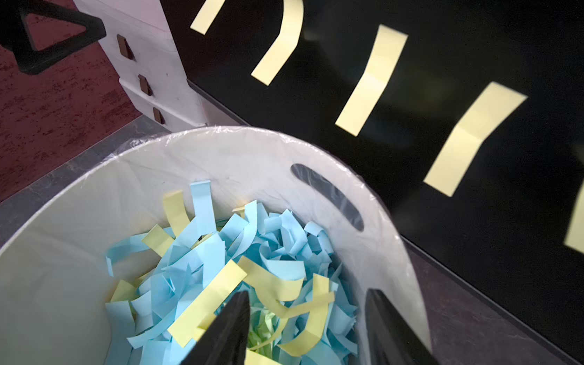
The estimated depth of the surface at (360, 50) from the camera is 16.9 centimeters.
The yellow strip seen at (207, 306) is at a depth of 21.1 centimeters.
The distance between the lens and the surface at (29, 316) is 17.3 centimeters.
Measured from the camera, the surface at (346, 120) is 17.8 centimeters away.
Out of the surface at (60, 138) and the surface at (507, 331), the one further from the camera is the surface at (60, 138).
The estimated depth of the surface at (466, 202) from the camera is 19.5 centimeters.
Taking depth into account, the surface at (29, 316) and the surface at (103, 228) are 6.4 centimeters apart.
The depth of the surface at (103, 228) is 21.2 centimeters.
